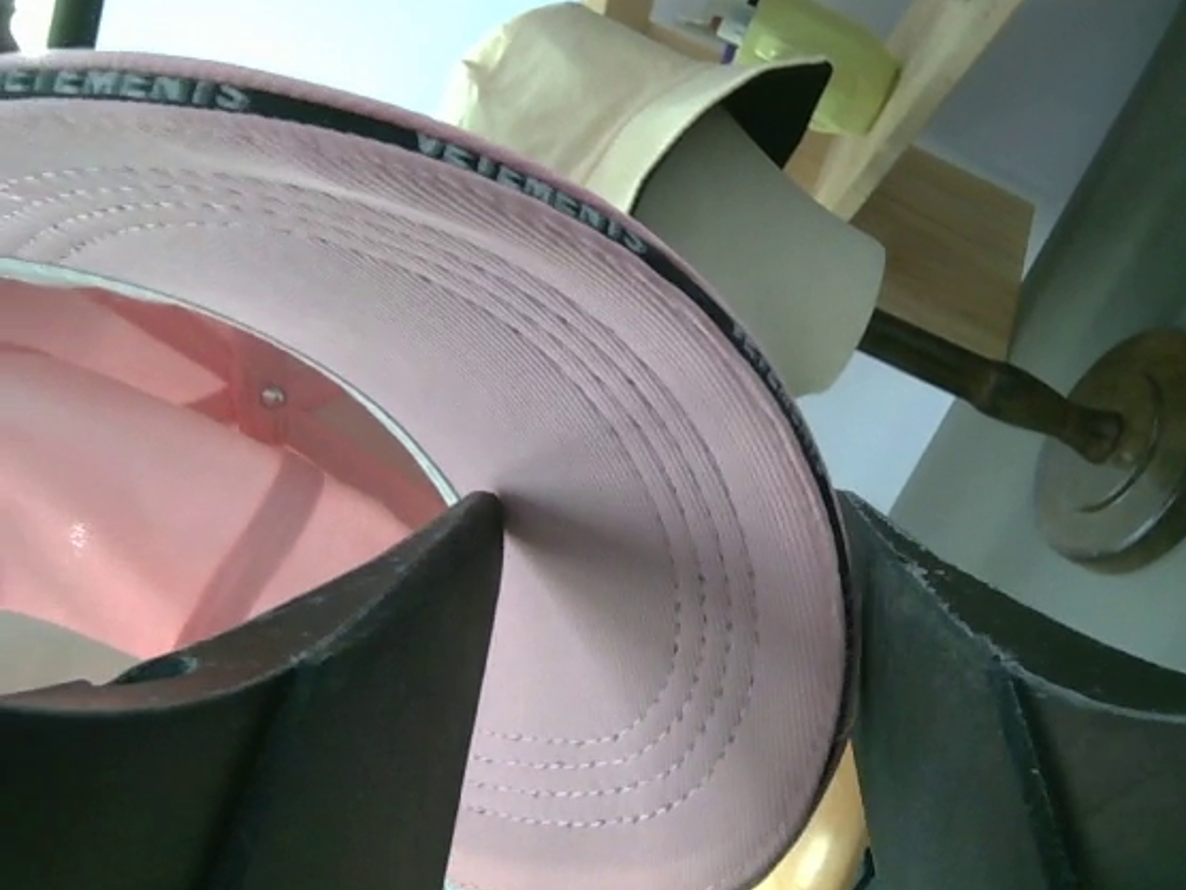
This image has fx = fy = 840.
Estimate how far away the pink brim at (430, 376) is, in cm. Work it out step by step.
Actual span ≈ 14.1 cm
Opposite edges: (205, 65), (778, 856)
Span in pixels = sqrt((778 - 205)^2 + (856 - 65)^2) = 977 px
Depth = focal length * actual span / span in pixels = 840 * 14.1 / 977 = 12.1 cm
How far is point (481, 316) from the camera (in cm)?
11.5
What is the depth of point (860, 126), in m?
0.608
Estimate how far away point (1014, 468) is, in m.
0.655
